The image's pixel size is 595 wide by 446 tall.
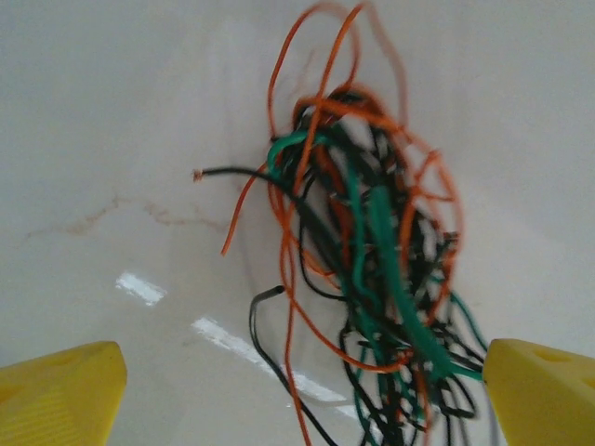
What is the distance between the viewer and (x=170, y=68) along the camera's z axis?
14.8cm

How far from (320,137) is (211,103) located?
0.169 ft

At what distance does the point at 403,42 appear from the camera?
15.4 centimetres

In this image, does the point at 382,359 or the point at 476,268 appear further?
the point at 476,268

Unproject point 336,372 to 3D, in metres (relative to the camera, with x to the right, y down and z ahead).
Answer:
(0.018, 0.070, 0.171)

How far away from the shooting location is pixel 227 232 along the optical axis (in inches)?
6.22

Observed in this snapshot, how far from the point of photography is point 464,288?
171mm

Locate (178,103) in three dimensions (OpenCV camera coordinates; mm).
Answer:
(-49, -49, 150)

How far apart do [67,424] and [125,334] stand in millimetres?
92

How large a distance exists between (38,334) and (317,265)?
0.409 feet

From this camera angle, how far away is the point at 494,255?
6.70 inches

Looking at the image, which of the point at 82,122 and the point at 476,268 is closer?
the point at 82,122

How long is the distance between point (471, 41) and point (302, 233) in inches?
4.37

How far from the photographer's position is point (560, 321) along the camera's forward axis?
0.178 meters

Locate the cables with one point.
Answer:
(372, 252)

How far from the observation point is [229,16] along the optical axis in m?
0.147

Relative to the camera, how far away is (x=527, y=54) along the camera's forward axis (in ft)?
0.524
